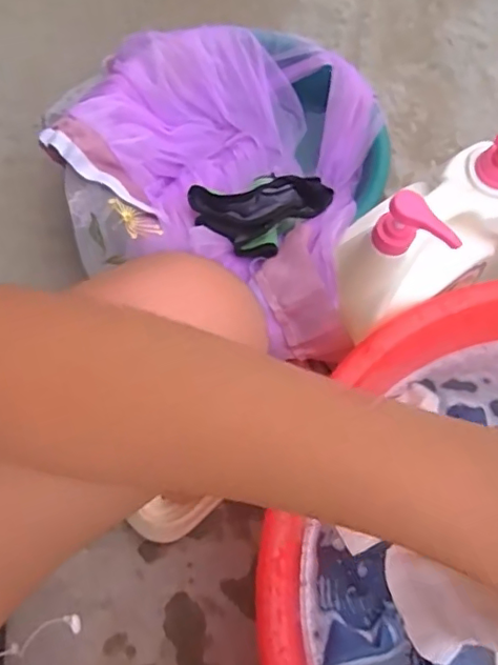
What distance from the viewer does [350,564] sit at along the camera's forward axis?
0.595 meters

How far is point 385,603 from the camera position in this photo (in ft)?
1.913

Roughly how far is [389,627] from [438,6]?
0.962 metres

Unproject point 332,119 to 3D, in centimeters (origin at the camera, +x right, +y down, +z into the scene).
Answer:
(11.0, -28.1, 77.7)

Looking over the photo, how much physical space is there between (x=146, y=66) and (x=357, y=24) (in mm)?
448

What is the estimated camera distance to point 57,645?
63.3 centimetres

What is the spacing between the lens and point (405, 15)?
1007mm

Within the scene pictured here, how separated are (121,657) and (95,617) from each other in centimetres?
4.8

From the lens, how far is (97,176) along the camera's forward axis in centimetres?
66.8

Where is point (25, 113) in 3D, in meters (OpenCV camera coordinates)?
(-0.369, -0.363, 0.955)

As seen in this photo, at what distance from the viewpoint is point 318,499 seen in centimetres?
18.6

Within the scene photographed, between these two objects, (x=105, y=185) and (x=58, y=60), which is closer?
(x=105, y=185)

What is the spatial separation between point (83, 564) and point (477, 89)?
2.950ft

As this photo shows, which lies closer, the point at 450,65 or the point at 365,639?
the point at 365,639

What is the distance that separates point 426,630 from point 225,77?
69.9 cm

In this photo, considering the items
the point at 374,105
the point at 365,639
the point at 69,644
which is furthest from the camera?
the point at 374,105

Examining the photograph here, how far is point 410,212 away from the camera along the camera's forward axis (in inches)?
18.82

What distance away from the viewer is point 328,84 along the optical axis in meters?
0.795

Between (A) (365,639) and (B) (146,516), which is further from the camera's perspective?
(B) (146,516)

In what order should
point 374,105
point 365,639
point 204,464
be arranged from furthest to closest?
point 374,105 → point 365,639 → point 204,464

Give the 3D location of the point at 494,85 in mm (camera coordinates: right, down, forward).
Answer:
(397, -400, 962)

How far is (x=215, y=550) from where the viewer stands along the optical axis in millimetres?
676

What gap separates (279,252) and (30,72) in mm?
592
